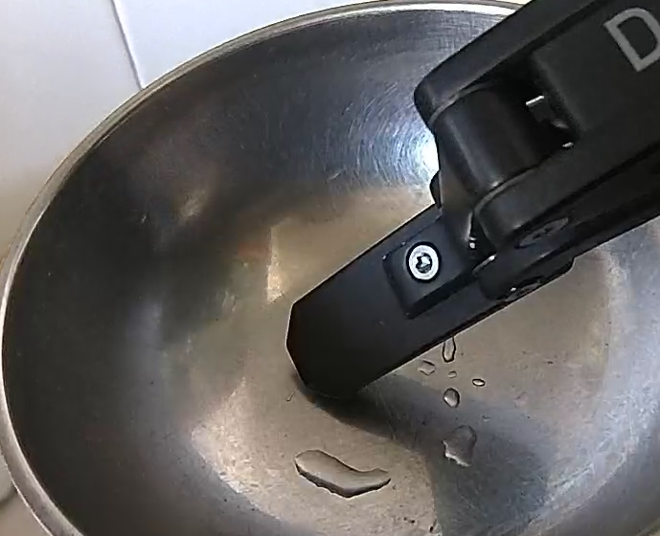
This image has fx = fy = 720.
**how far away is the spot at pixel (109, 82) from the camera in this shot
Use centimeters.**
37.8

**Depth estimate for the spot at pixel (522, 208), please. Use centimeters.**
8.7

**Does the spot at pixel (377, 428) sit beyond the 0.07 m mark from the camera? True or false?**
True.

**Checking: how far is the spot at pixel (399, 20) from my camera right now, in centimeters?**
14.1

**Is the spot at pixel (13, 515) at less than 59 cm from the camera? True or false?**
True.

